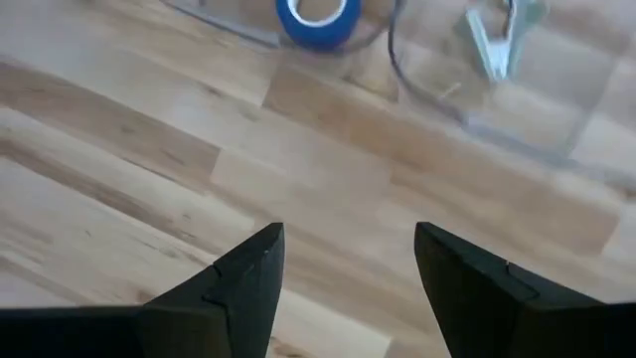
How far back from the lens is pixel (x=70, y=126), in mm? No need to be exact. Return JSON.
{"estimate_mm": 283}

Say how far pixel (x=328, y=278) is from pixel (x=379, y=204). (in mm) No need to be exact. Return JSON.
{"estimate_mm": 76}

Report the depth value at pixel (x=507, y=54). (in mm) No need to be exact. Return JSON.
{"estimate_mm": 242}

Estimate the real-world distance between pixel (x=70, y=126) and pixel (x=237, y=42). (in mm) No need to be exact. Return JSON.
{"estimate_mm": 170}

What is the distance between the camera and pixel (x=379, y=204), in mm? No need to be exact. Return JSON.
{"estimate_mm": 262}

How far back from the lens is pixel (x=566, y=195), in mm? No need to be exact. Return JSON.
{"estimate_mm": 247}

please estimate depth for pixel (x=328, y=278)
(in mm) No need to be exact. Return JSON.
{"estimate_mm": 271}

